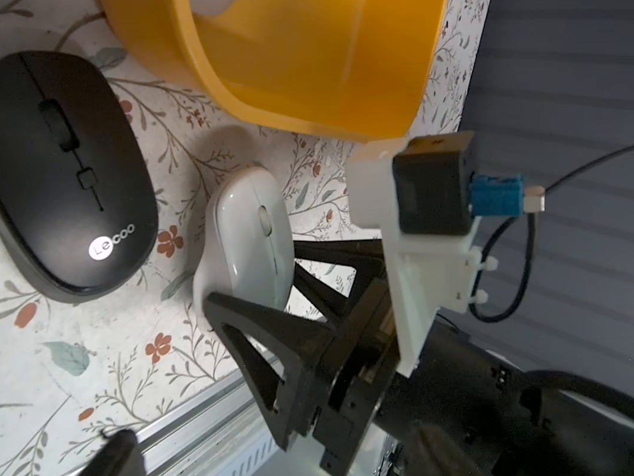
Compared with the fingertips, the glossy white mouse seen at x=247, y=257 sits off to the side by 0.012m to the left.
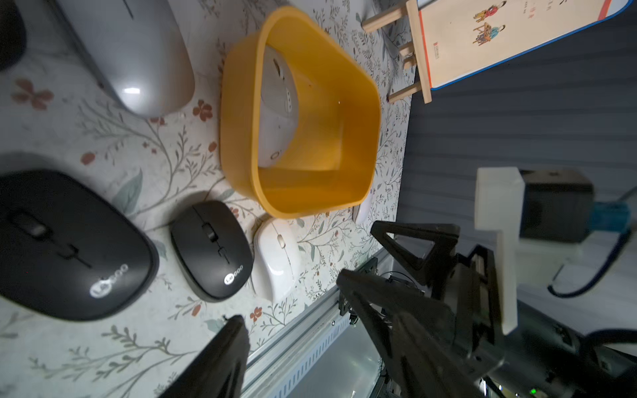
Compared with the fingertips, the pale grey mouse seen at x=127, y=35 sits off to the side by 0.108m to the left.
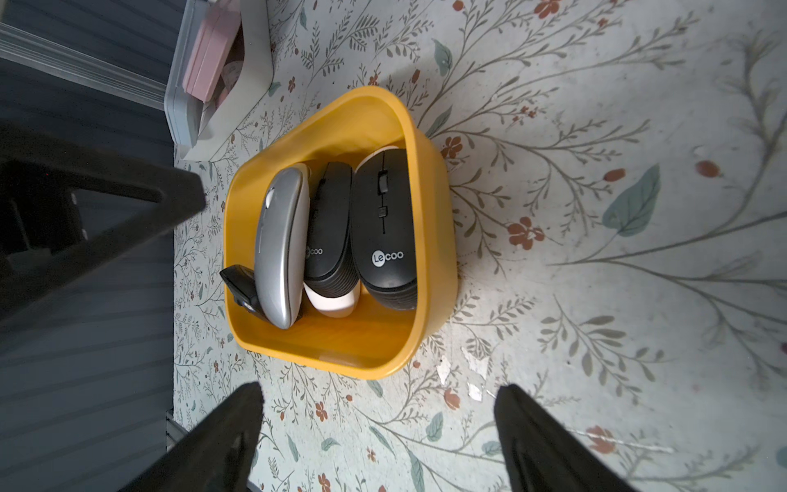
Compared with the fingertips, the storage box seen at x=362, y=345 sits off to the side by 0.016m to the left.
